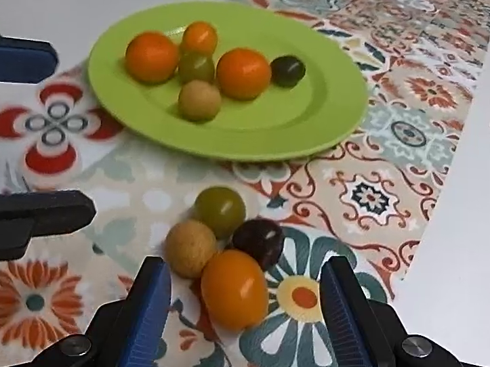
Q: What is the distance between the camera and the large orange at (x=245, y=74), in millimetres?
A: Around 288 mm.
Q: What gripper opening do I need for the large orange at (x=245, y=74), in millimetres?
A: Around 38 mm.
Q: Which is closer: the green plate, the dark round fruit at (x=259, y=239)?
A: The dark round fruit.
